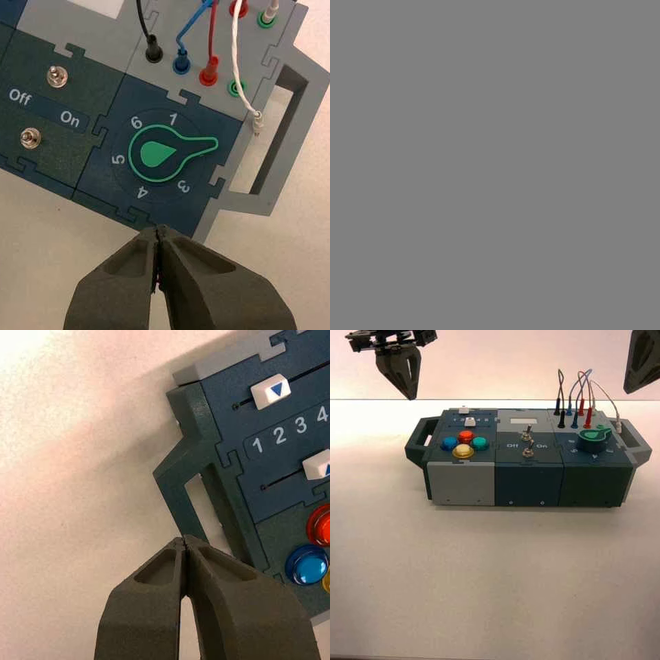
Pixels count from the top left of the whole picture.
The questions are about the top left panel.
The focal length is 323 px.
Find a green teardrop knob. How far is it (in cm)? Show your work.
Position in the image: (161, 155)
Opposite edges: (164, 181), (177, 131)
Apparent size = √((177 - 164)² + (181 - 131)²) = 52 px
Physical size ≈ 3.7 cm
Distance from the camera = focal length · physical size / apparent size = 323 · 3.7 / 52 = 23.0 cm
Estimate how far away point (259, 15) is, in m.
0.240
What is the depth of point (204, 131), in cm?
24.4
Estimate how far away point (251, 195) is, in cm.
24.3
